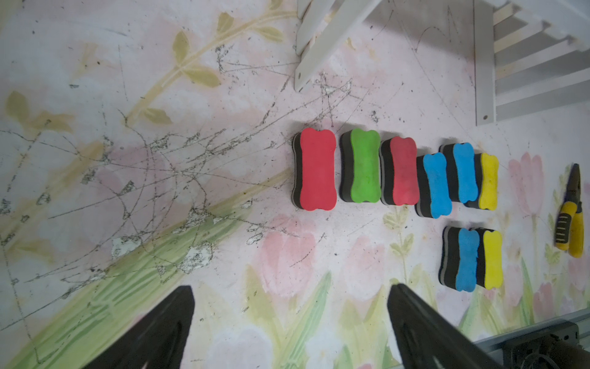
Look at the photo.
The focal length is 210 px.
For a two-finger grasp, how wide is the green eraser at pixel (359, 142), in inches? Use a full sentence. The estimated width of the green eraser at pixel (359, 142) is 1.5 in.
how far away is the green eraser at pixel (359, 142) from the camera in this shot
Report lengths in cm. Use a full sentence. From where the picture was taken, the green eraser at pixel (359, 142) is about 20.9 cm away.
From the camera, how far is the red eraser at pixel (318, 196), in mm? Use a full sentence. From the viewpoint of this photo, the red eraser at pixel (318, 196) is 191 mm away.
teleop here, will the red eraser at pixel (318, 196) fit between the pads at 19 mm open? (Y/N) N
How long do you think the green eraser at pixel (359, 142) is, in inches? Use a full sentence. Physically, the green eraser at pixel (359, 142) is about 2.7 in in length.
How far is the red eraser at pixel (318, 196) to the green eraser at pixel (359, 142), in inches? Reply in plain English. Straight-line distance, the red eraser at pixel (318, 196) to the green eraser at pixel (359, 142): 2.7 in.
